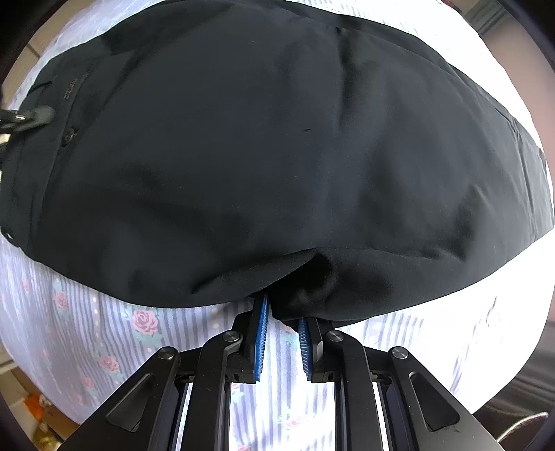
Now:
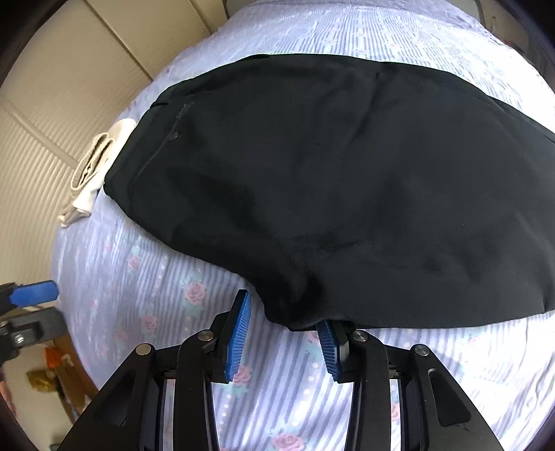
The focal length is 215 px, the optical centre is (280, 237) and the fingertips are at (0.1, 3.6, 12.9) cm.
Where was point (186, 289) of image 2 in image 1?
[131, 320]
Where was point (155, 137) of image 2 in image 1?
[43, 143]
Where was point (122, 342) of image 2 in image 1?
[92, 388]
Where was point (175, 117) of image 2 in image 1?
[63, 103]
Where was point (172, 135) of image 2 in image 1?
[66, 135]
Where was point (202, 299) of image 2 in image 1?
[156, 327]
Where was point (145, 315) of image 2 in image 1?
[101, 357]
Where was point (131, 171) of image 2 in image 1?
[26, 203]
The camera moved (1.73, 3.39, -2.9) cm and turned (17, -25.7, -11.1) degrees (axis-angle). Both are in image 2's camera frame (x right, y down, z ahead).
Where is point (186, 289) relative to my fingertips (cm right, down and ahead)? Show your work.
Match in image 1: (131, 320)
Lens distortion: significant, but it mostly cancels in the depth
With the camera's turn undone = (131, 320) rotated by (-17, 25.7, 11.1) degrees = (218, 357)
Parallax in y = 357 - 289 = 68 px
Pixels from centre = 357 - 237 = 120 px
Depth = (focal length * move down - pixels from centre * move ahead) / parallax = (215 * 3.39 - 120 * (-2.9)) / 68 = (728.85 - (-348)) / 68 = 1076.85 / 68 = 15.8 cm
Right of the camera ≈ -7.7 cm
Down from the camera ≈ 4.2 cm
From the fingertips = (right, down, depth) - fingertips = (-7.7, 4.2, 15.8) - (0.1, 3.6, 12.9) = (-7.8, 0.6, 2.9) cm
If I closed now, would that point be between the fingertips? no
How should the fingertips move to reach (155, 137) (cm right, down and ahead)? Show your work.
Match in image 1: (43, 143)
Lens distortion: too large to triangulate
Depth by eye ≈ 22.4 cm
Right of the camera ≈ -16.3 cm
Down from the camera ≈ -13.1 cm
From the fingertips = (right, down, depth) - fingertips = (-16.3, -13.1, 22.4) - (0.1, 3.6, 12.9) = (-16.4, -16.7, 9.5) cm
If I closed now, would that point be between the fingertips? no
